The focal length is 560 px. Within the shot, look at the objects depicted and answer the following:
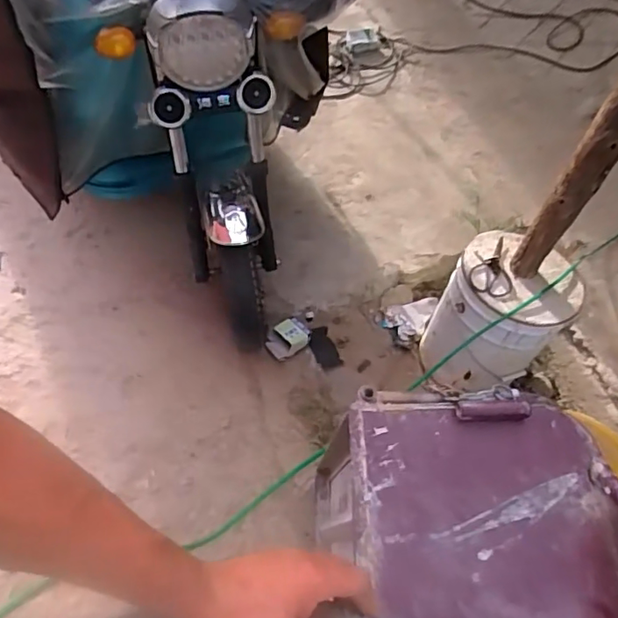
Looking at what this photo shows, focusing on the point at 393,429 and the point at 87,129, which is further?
the point at 87,129

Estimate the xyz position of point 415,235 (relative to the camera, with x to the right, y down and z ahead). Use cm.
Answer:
(33.3, -22.8, 176.5)

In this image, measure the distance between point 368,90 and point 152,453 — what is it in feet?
5.076

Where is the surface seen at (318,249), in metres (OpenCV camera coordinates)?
(0.029, -0.186, 1.764)

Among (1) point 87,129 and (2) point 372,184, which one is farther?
(2) point 372,184

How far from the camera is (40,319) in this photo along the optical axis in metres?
1.603

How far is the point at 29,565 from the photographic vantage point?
334mm

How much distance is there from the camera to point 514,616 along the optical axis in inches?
19.67

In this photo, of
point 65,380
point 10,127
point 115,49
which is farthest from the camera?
point 65,380

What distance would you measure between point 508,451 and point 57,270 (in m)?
1.546

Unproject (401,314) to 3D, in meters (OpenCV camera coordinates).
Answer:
(0.280, 0.017, 1.707)

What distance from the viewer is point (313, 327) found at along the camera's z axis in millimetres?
1686

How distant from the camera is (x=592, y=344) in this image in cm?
152.8

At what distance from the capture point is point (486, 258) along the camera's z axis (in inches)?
54.45

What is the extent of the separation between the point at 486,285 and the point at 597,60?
1.514 meters

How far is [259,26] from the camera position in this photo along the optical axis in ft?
3.508

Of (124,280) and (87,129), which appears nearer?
(87,129)

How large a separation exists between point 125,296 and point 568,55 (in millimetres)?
1965

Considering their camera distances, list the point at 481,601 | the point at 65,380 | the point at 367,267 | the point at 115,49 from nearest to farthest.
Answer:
the point at 481,601 < the point at 115,49 < the point at 65,380 < the point at 367,267

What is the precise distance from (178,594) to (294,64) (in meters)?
1.192

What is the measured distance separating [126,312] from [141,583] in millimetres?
1391

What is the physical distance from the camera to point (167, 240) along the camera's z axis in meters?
1.777

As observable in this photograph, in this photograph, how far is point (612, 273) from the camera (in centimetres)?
167.5
